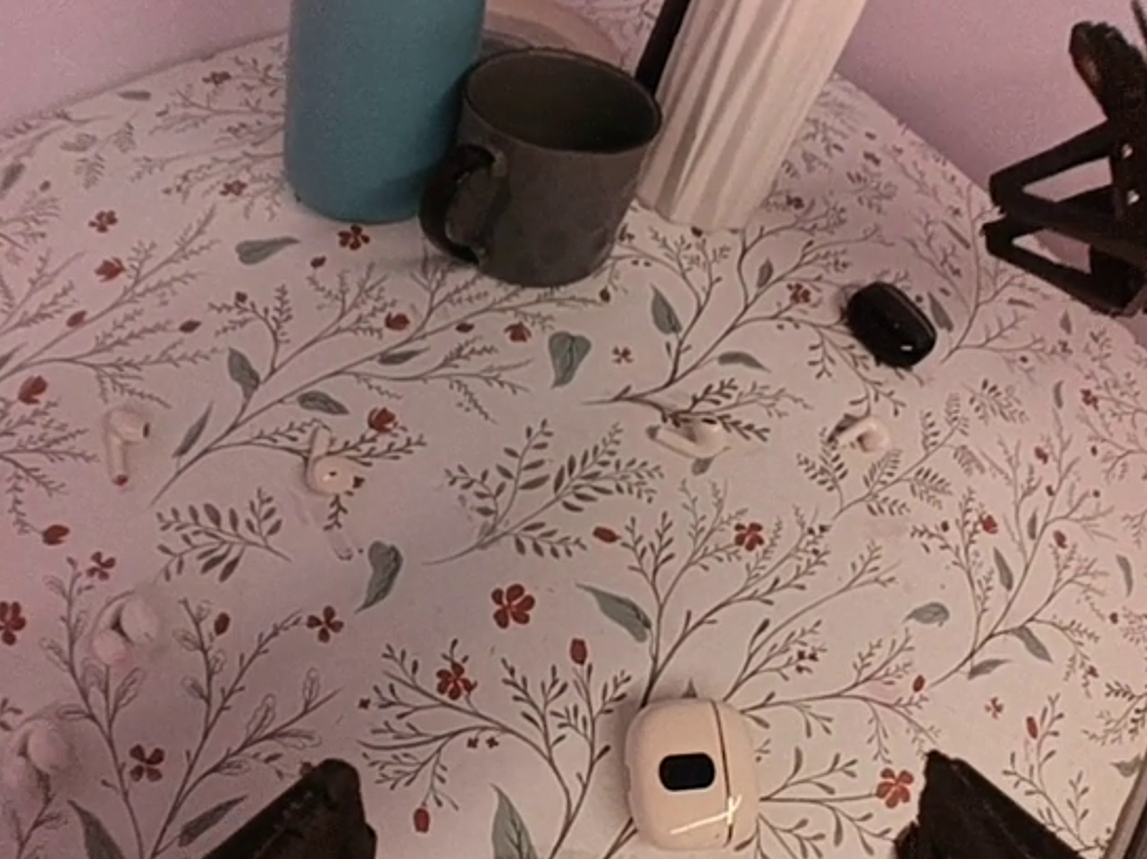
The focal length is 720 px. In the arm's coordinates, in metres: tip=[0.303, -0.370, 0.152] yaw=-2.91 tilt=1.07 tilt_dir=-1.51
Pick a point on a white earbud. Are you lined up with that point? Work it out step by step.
White earbud: pixel (127, 427)
Going straight down, the gripper lands at: (515, 839)
Error right in the picture ≈ -0.170 m
Error up in the picture ≈ 0.125 m
Picture right, in the arm's axes = (cos(yaw), sin(yaw)) = (cos(-2.91), sin(-2.91)) = (-0.973, -0.230)
Picture up, in the arm's axes = (-sin(yaw), cos(yaw)) = (0.230, -0.973)
Move = error right × picture right + error up × picture up = -0.170 × (-0.973, -0.230) + 0.125 × (0.230, -0.973) = (0.194, -0.083) m
Goal = tip + move = (0.303, -0.370) + (0.194, -0.083) = (0.497, -0.453) m
Length of the move = √(0.194² + (-0.083)²) = 0.211 m
Lined up (within 0.02 m)? 0.211 ≥ 0.02, so no
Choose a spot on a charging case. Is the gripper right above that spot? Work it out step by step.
Charging case: pixel (685, 752)
Going straight down, the gripper lands at: (515, 839)
Error right in the picture ≈ 0.051 m
Error up in the picture ≈ 0.030 m
Picture right, in the arm's axes = (cos(yaw), sin(yaw)) = (cos(-2.91), sin(-2.91)) = (-0.973, -0.230)
Picture up, in the arm's axes = (-sin(yaw), cos(yaw)) = (0.230, -0.973)
Move = error right × picture right + error up × picture up = 0.051 × (-0.973, -0.230) + 0.030 × (0.230, -0.973) = (-0.043, -0.041) m
Goal = tip + move = (0.303, -0.370) + (-0.043, -0.041) = (0.260, -0.411) m
Length of the move = √((-0.043)² + (-0.041)²) = 0.059 m
Lined up (within 0.02 m)? 0.059 ≥ 0.02, so no
